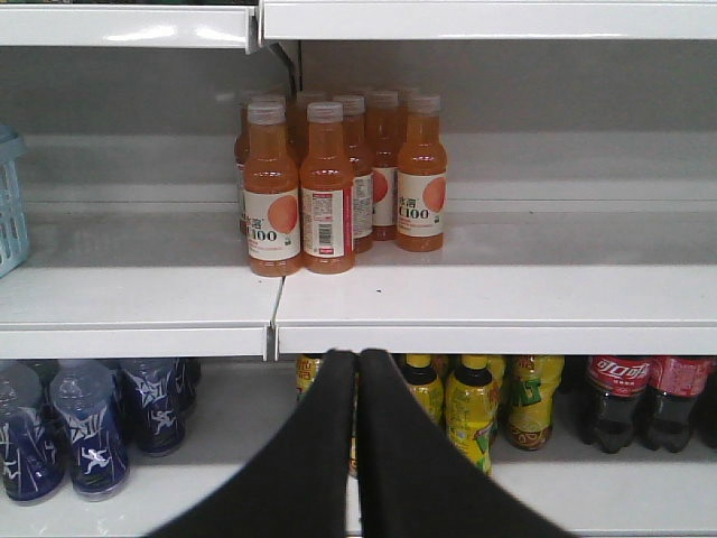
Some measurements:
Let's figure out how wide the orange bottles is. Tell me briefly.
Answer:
Best guess: 6 cm.
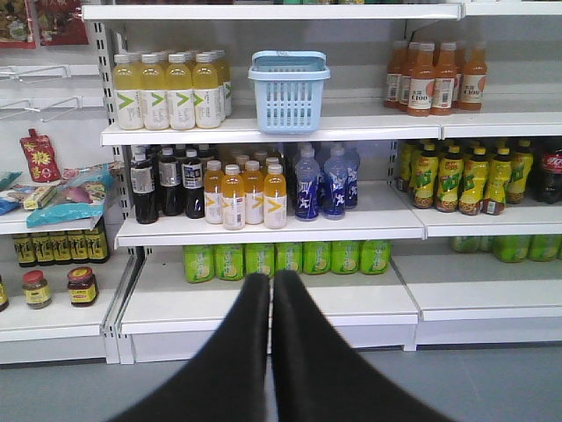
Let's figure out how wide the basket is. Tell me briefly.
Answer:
Best guess: 17 cm.
